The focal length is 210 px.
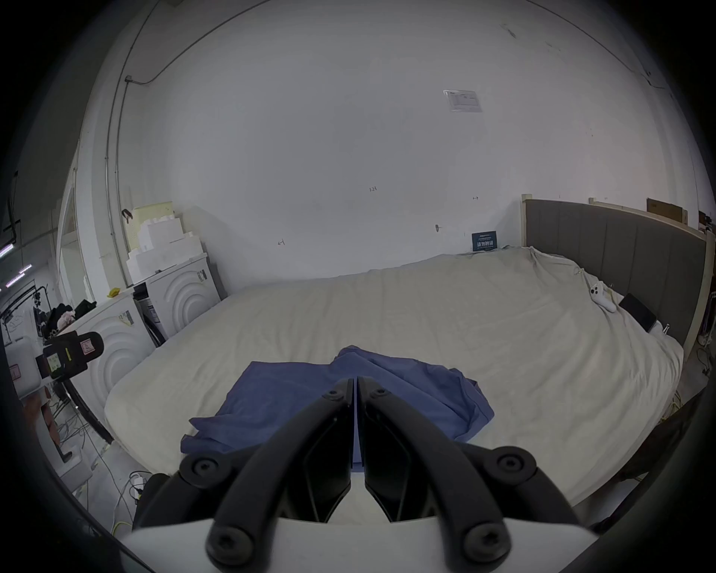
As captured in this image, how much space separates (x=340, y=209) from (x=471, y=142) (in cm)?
91.9

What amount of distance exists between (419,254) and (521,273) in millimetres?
635

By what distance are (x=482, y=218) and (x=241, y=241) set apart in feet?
5.299

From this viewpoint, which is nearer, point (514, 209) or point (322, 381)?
point (322, 381)

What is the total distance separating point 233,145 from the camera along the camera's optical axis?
1091 mm

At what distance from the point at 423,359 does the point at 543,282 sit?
60.1cm

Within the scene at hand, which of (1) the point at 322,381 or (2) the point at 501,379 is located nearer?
(2) the point at 501,379

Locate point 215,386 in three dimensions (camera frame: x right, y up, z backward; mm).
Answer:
(-407, -284, -474)

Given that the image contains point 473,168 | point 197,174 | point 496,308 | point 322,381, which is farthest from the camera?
point 197,174

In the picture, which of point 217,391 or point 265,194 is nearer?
point 217,391

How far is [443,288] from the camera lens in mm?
786

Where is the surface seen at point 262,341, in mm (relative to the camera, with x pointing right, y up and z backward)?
(-330, -187, -673)

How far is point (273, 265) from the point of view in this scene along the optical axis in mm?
1388

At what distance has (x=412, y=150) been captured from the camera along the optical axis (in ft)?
3.413

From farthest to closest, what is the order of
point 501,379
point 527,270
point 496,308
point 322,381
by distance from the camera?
point 527,270 → point 496,308 → point 322,381 → point 501,379

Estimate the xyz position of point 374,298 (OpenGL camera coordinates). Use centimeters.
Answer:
(6.3, -4.7, -83.8)

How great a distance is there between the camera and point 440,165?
105.1 cm

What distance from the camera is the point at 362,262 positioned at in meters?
1.312

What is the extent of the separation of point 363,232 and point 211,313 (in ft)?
3.335

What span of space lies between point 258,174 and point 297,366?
124.2cm

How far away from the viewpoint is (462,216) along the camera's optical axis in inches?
44.95

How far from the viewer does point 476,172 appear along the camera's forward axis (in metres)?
1.031

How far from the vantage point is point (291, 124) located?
102.7cm
